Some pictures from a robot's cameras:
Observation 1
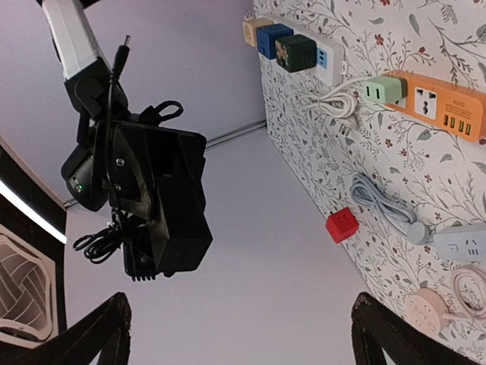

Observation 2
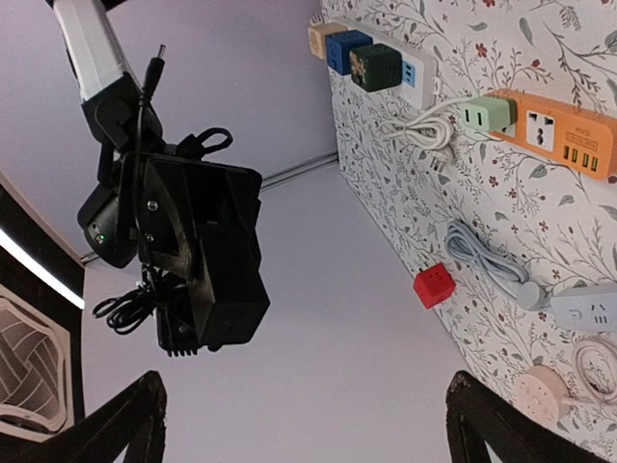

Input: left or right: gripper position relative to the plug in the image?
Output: Left.
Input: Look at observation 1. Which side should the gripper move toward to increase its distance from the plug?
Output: Left.
